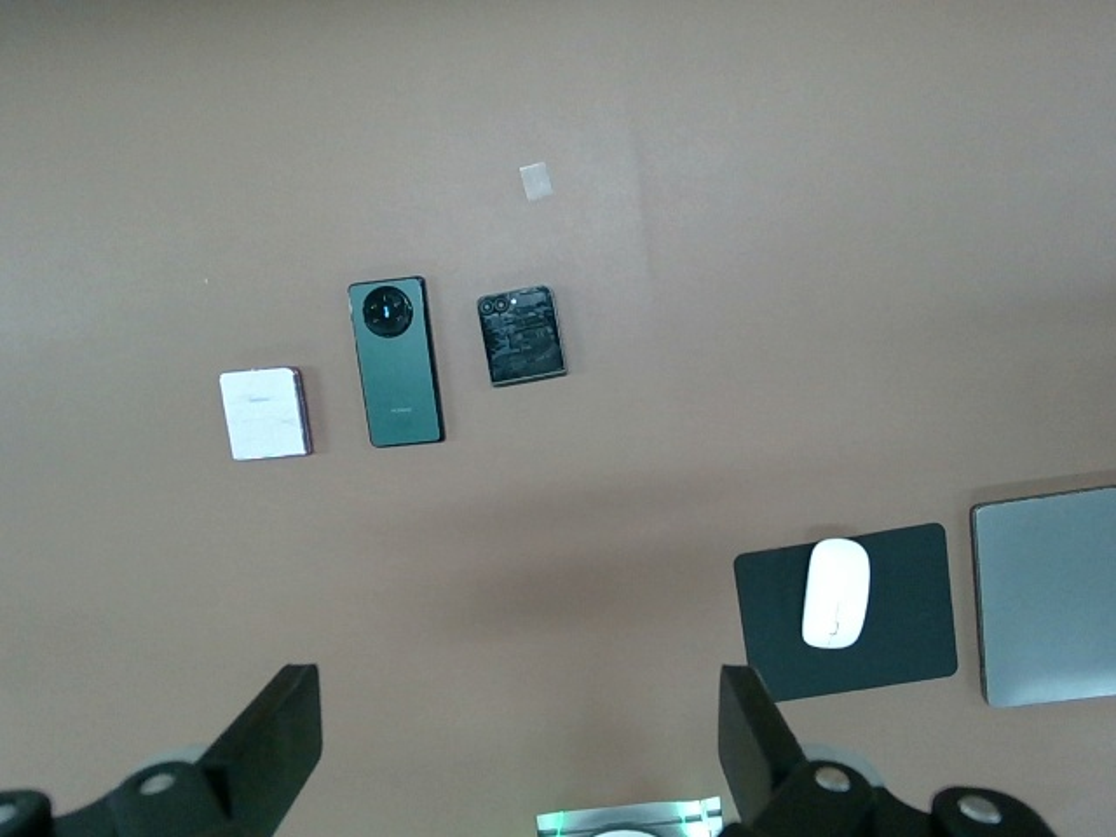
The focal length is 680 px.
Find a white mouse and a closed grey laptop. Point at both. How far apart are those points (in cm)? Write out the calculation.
White mouse: pixel (837, 593), depth ≈ 64.6 cm
Closed grey laptop: pixel (1048, 593), depth ≈ 65.1 cm
Offset across the image ≈ 20.8 cm
Depth offset = 65.1 - 64.6 = 0.5 cm
Distance = sqrt(offset across the image^2 + depth offset^2) = sqrt(20.8^2 + 0.5^2) = 20.8 cm
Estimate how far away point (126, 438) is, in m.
0.668
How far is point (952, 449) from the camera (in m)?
0.640
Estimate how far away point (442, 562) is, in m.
0.676
